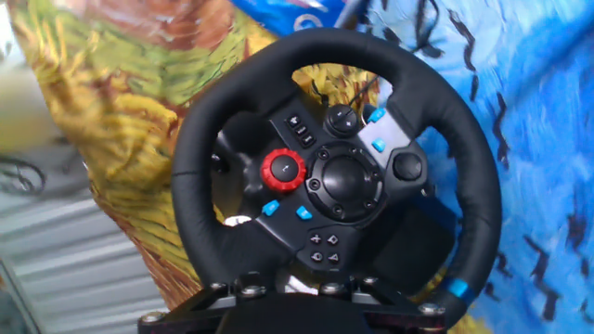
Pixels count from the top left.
- Along the viewing direction, how far away is the spot at pixel (117, 249)? Round it.
- approximately 68 centimetres
- Along the viewing direction, how far away is the spot at pixel (276, 217)? Round it.
- approximately 33 centimetres
- Along the viewing direction, how far away is the spot at pixel (382, 137)? Round it.
- approximately 38 centimetres
- Along the viewing direction, how far away is the spot at pixel (397, 57)? Round it.
- approximately 38 centimetres
- Along the viewing direction, how far away is the spot at pixel (87, 32)? Round it.
- approximately 56 centimetres
- Along the viewing direction, how far away is the spot at pixel (206, 276)? Round it.
- approximately 30 centimetres
- How far into the scene is the spot at pixel (51, 259), counting from the camera? Round it.
- approximately 73 centimetres
